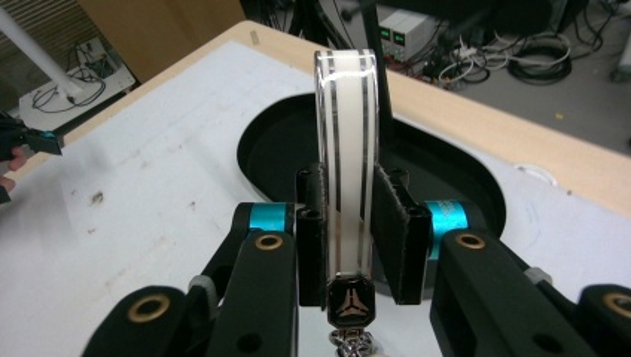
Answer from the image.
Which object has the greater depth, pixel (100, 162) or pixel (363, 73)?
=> pixel (100, 162)
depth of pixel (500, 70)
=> 130.6cm
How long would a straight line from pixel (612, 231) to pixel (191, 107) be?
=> 52.8cm
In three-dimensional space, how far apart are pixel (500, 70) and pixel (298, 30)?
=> 86.6cm
